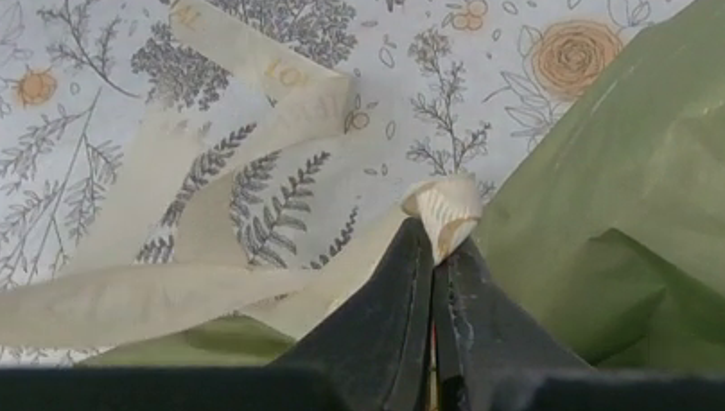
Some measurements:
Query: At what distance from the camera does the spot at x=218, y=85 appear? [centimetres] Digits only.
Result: 34.9
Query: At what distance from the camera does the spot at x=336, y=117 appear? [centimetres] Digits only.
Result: 32.5
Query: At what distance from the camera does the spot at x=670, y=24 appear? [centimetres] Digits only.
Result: 21.4
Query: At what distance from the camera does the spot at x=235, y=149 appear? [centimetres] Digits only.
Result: 33.1
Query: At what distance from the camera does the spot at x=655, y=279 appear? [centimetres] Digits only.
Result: 18.8
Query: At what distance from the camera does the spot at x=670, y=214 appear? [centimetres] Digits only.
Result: 17.4
